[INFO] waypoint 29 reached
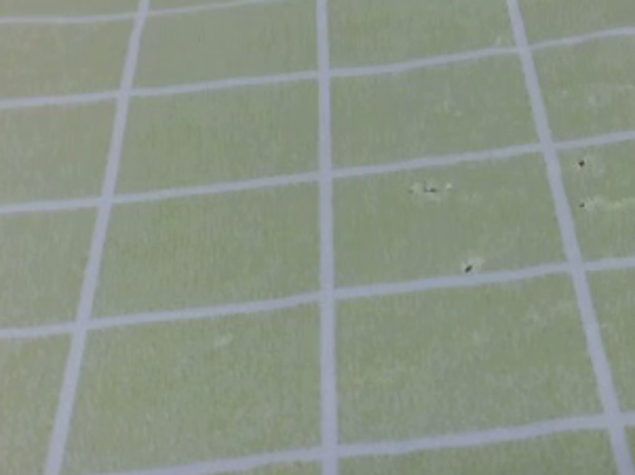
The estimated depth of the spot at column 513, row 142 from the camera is 10.7 in.
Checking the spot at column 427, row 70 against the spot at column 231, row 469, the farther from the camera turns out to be the spot at column 427, row 70.
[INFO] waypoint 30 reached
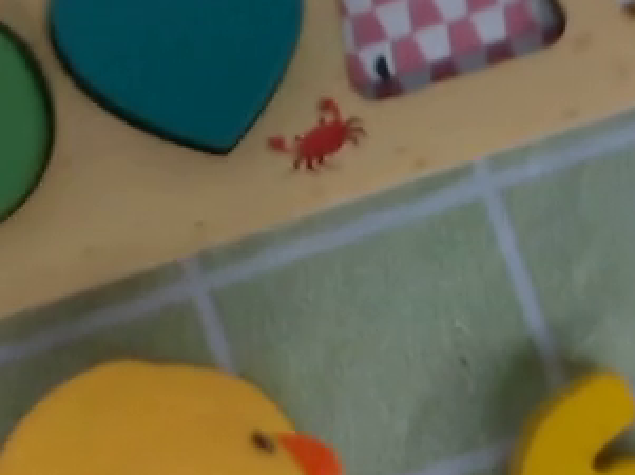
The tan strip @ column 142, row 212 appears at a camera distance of 8.3 in.
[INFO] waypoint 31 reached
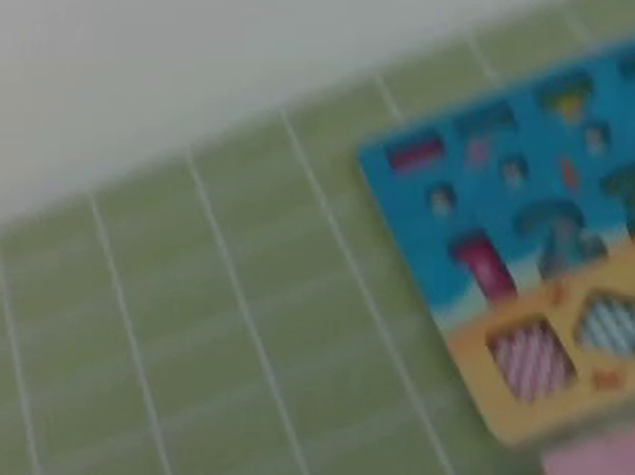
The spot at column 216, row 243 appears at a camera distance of 22.0 in.
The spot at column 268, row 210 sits 22.2 in from the camera.
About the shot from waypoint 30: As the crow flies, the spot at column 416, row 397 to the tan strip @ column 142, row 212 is 2.1 in.
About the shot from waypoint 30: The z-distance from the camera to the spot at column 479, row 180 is 8.5 in.
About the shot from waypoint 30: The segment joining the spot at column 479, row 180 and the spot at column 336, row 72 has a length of 1.2 in.
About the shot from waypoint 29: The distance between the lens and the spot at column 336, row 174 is 10.7 in.
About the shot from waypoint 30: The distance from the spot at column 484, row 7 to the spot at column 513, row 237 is 1.6 in.
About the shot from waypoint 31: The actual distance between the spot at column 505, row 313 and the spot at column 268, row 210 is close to 5.1 in.
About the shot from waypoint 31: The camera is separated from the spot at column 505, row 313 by 18.9 in.
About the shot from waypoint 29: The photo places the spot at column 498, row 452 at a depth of 8.1 in.
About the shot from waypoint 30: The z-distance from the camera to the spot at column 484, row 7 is 8.7 in.
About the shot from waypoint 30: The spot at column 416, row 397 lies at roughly 8.3 in from the camera.
